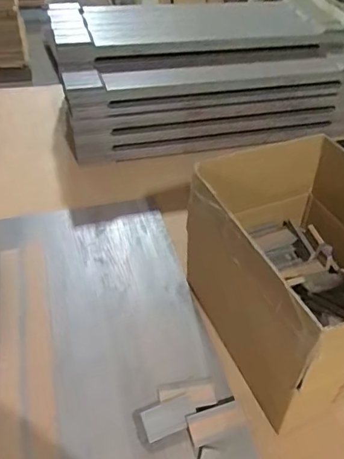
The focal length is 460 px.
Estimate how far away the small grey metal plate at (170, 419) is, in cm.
61.3
